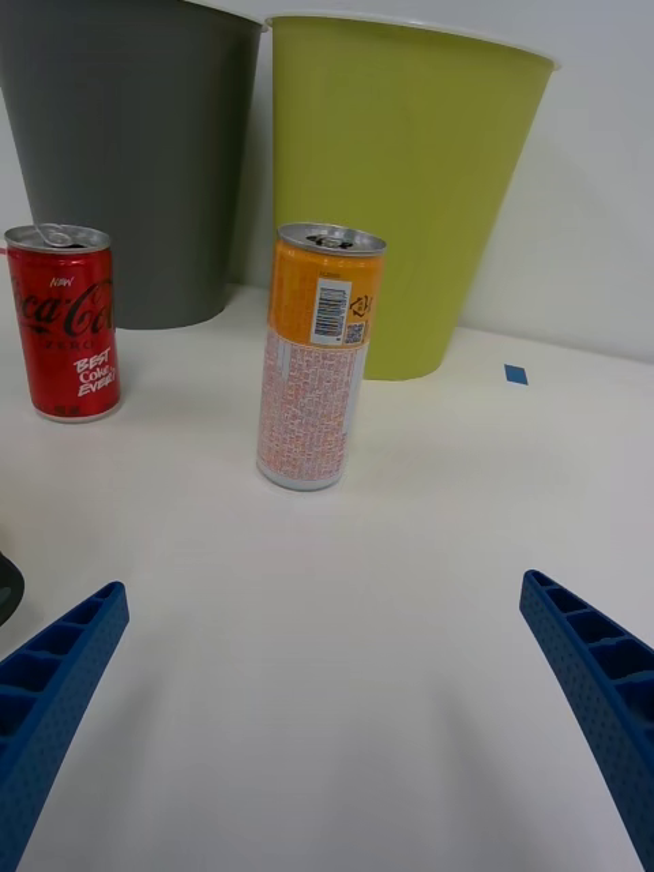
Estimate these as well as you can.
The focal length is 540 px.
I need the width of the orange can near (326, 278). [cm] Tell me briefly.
The orange can near (326, 278) is approximately 4.9 centimetres in width.
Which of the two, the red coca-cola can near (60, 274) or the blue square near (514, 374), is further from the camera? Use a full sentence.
Between the red coca-cola can near (60, 274) and the blue square near (514, 374), the object deeper in the scene is the blue square.
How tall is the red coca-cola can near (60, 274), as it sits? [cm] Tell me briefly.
The red coca-cola can near (60, 274) stands 10.4 centimetres high.
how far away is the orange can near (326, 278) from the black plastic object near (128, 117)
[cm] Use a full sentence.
A string stretched from the black plastic object near (128, 117) to the orange can near (326, 278) would measure 23.5 centimetres.
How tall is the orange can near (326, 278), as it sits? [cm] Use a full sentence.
In this pose, the height of the orange can near (326, 278) is 13.3 centimetres.
